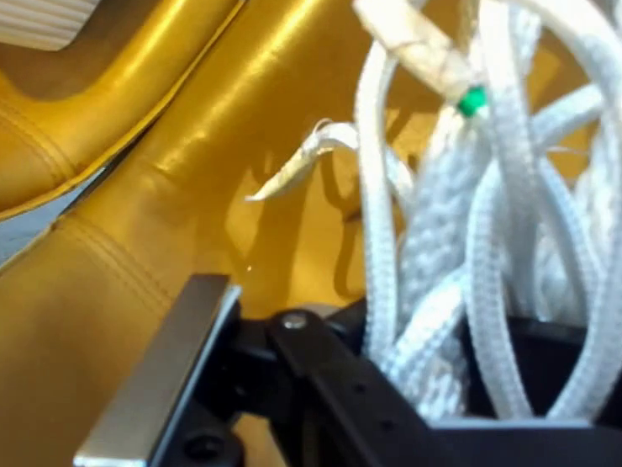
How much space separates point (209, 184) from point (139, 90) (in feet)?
0.220

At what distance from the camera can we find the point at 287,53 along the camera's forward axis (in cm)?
33.8

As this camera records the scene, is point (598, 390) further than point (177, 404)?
Yes

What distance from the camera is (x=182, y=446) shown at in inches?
3.71

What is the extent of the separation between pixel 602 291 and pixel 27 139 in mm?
310

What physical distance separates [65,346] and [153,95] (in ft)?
0.479

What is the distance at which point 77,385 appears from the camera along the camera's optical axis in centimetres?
31.5

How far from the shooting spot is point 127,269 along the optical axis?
36.0cm

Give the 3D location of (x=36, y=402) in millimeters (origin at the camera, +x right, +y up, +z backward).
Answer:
(-130, -80, -296)

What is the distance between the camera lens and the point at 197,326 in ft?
0.396

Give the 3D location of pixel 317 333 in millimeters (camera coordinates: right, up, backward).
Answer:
(1, -20, -121)

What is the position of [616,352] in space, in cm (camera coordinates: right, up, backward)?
(5.3, -2.1, -10.7)

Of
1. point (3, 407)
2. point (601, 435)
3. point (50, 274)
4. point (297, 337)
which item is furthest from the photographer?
point (50, 274)

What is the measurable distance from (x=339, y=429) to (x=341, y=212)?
0.848 feet

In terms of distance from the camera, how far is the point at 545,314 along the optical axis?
0.507 feet

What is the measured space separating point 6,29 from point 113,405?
27.0 centimetres

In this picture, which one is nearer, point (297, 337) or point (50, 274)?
point (297, 337)

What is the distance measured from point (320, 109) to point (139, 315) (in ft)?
0.509

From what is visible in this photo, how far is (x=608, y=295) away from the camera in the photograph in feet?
0.439

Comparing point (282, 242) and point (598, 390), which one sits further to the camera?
point (282, 242)

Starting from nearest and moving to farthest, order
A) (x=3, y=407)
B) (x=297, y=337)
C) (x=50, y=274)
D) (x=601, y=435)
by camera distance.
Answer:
1. (x=601, y=435)
2. (x=297, y=337)
3. (x=3, y=407)
4. (x=50, y=274)

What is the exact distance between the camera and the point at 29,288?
33.1 cm

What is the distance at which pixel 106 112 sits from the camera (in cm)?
35.3
